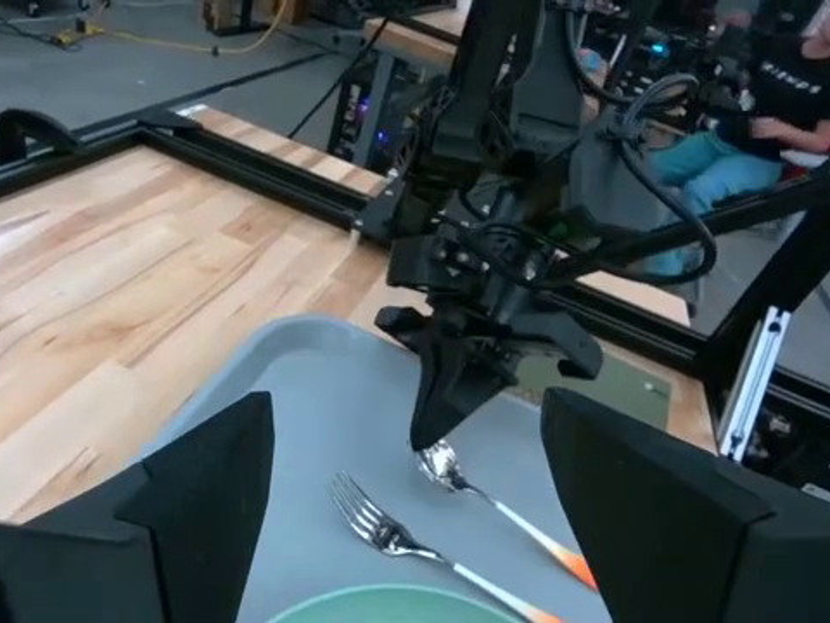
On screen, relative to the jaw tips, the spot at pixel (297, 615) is lower.
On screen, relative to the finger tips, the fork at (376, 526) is lower.
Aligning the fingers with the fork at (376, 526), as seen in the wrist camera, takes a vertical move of 0.200 m down.
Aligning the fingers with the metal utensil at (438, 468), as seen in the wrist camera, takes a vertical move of 0.193 m down.
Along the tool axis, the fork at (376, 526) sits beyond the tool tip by 0.202 m.
